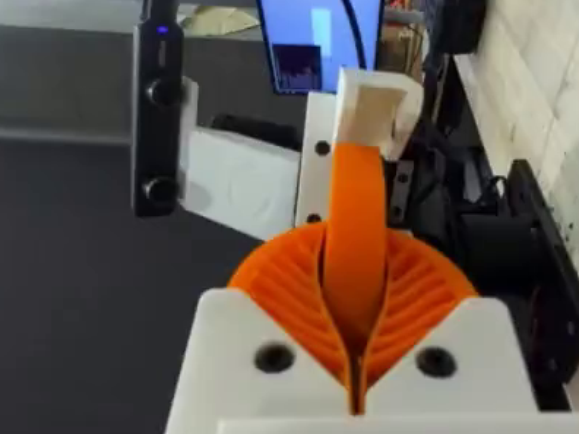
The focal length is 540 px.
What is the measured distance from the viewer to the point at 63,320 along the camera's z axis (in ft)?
8.599

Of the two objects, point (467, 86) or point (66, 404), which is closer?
point (467, 86)

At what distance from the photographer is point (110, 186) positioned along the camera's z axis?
3321 mm

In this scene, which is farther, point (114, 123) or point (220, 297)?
point (114, 123)

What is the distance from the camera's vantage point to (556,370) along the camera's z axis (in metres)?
0.368

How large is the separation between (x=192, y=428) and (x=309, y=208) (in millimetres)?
179

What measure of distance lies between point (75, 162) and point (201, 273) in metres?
1.253

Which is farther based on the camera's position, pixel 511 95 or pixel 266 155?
pixel 511 95

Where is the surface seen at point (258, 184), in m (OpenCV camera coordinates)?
(-0.018, -0.019, 0.323)

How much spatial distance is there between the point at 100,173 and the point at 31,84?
2.264 feet

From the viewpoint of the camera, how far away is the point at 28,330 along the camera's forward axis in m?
2.584

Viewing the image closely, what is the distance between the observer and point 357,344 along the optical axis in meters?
0.164

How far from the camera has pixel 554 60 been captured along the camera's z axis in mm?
424

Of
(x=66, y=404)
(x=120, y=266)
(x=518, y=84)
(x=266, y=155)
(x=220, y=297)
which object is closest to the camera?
(x=220, y=297)

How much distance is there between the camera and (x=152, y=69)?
335mm

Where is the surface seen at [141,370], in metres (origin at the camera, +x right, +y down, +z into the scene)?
(-0.648, 0.677, 2.427)

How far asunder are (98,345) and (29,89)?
182.1 centimetres

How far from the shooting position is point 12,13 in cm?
333.4

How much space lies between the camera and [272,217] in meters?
0.320

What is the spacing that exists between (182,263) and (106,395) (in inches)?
30.58

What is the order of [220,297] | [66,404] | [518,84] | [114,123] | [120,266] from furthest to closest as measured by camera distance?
[114,123] > [120,266] > [66,404] > [518,84] > [220,297]

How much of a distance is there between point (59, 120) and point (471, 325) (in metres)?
3.810

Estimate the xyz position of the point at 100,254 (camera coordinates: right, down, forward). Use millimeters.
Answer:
(-993, 201, 2926)
